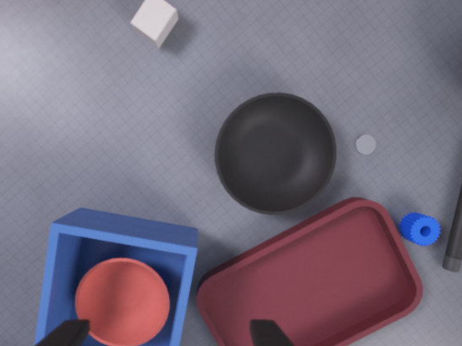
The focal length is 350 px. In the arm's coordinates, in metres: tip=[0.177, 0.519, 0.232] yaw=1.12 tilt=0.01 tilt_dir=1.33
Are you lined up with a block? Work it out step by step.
Block: pixel (155, 19)
Spot straight below the gripper: (189, 200)
Gap right in the image ≈ -0.028 m
Gap up in the image ≈ 0.160 m
Image right, in the arm's axes = (cos(yaw), sin(yaw)) = (cos(1.12), sin(1.12)) = (0.436, 0.900)
Image up, in the arm's axes = (-sin(yaw), cos(yaw)) = (-0.900, 0.436)
Move = gap right * image right + gap up * image up = -0.028 * (0.436, 0.900) + 0.160 * (-0.900, 0.436) = (-0.156, 0.045) m
Target = tip + move = (0.177, 0.519) + (-0.156, 0.045) = (0.021, 0.564) m
Distance to move = sqrt((-0.156)^2 + 0.045^2) = 0.162 m
Lined up (within 0.02 m)? 0.162 >= 0.02, so no
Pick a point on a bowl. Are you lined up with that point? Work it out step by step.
Bowl: pixel (275, 153)
Spot straight below the gripper: (189, 200)
Gap right in the image ≈ 0.082 m
Gap up in the image ≈ 0.045 m
Image right, in the arm's axes = (cos(yaw), sin(yaw)) = (cos(1.12), sin(1.12)) = (0.436, 0.900)
Image up, in the arm's axes = (-sin(yaw), cos(yaw)) = (-0.900, 0.436)
Move = gap right * image right + gap up * image up = 0.082 * (0.436, 0.900) + 0.045 * (-0.900, 0.436) = (-0.005, 0.093) m
Target = tip + move = (0.177, 0.519) + (-0.005, 0.093) = (0.172, 0.612) m
Distance to move = sqrt((-0.005)^2 + 0.093^2) = 0.093 m
Lined up (within 0.02 m)? 0.093 >= 0.02, so no
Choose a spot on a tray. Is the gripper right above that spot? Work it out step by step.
Tray: pixel (312, 286)
Spot straight below the gripper: (189, 200)
Gap right in the image ≈ 0.122 m
Gap up in the image ≈ -0.087 m
Image right, in the arm's axes = (cos(yaw), sin(yaw)) = (cos(1.12), sin(1.12)) = (0.436, 0.900)
Image up, in the arm's axes = (-sin(yaw), cos(yaw)) = (-0.900, 0.436)
Move = gap right * image right + gap up * image up = 0.122 * (0.436, 0.900) + (-0.087) * (-0.900, 0.436) = (0.131, 0.072) m
Target = tip + move = (0.177, 0.519) + (0.131, 0.072) = (0.308, 0.591) m
Distance to move = sqrt(0.131^2 + 0.072^2) = 0.149 m
Lined up (within 0.02 m)? 0.149 >= 0.02, so no
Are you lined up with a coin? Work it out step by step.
Coin: pixel (365, 144)
Spot straight below the gripper: (189, 200)
Gap right in the image ≈ 0.168 m
Gap up in the image ≈ 0.054 m
Image right, in the arm's axes = (cos(yaw), sin(yaw)) = (cos(1.12), sin(1.12)) = (0.436, 0.900)
Image up, in the arm's axes = (-sin(yaw), cos(yaw)) = (-0.900, 0.436)
Move = gap right * image right + gap up * image up = 0.168 * (0.436, 0.900) + 0.054 * (-0.900, 0.436) = (0.025, 0.175) m
Target = tip + move = (0.177, 0.519) + (0.025, 0.175) = (0.202, 0.694) m
Distance to move = sqrt(0.025^2 + 0.175^2) = 0.177 m
Lined up (within 0.02 m)? 0.177 >= 0.02, so no
